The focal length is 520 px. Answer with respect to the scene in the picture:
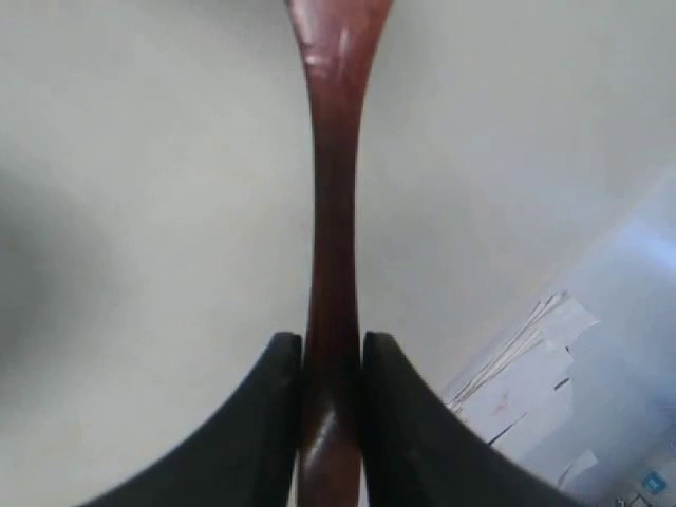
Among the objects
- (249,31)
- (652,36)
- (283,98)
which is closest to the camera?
(249,31)

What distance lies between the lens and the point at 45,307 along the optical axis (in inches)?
8.17

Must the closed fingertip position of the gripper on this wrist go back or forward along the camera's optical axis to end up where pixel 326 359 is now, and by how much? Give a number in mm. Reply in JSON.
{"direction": "back", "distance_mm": 20}

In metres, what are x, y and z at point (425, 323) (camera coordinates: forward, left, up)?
(0.383, -0.065, -0.067)

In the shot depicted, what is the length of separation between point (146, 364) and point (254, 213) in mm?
93

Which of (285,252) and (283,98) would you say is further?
(285,252)

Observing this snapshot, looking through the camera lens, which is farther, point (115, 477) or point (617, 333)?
point (617, 333)

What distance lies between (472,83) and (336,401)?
212 millimetres

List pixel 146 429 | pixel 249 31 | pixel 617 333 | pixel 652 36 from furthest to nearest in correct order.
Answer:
1. pixel 617 333
2. pixel 652 36
3. pixel 146 429
4. pixel 249 31

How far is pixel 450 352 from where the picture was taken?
1.417ft

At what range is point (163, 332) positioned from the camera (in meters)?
0.248

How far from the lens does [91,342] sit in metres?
0.229

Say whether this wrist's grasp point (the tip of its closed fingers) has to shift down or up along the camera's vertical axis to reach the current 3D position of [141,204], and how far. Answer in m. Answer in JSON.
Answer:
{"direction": "up", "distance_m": 0.043}

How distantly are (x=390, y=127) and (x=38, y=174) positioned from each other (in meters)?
0.151

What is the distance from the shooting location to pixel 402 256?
32.1 cm

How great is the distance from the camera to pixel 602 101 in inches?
13.49

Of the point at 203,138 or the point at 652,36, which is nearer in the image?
the point at 203,138

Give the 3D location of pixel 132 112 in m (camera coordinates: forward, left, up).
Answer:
(0.182, 0.071, 0.042)

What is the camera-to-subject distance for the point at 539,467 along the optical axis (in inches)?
32.96

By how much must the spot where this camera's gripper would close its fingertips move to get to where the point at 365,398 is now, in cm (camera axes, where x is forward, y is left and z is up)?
(-1.7, -0.6, -0.1)

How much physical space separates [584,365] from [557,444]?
0.745 feet

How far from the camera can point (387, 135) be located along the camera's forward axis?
0.840 feet

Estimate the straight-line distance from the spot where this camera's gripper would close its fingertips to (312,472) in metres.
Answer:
0.025

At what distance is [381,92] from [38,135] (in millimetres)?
139

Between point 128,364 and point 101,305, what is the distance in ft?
0.137

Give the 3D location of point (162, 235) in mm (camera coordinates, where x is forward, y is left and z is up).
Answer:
(217, 73, -1)

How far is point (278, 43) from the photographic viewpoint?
0.649 feet
